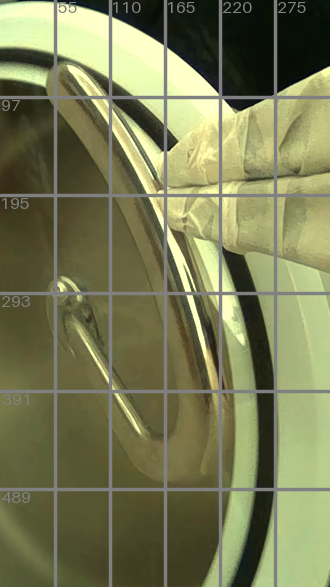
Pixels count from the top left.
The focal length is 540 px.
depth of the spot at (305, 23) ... 28 cm.
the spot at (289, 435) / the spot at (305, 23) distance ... 23 cm.
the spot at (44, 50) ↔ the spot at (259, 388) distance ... 16 cm.
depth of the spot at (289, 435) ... 17 cm.
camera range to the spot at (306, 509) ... 17 cm.
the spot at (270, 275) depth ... 17 cm.
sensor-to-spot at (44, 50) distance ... 22 cm.
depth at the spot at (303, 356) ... 17 cm.
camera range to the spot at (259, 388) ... 18 cm.
